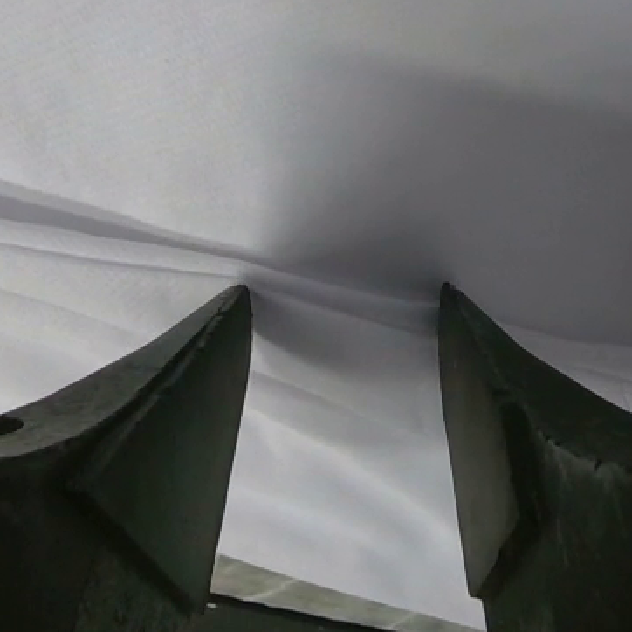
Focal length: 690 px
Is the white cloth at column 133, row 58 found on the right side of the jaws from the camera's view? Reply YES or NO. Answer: NO.
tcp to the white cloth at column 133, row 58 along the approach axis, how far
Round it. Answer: About 2 cm along the axis.
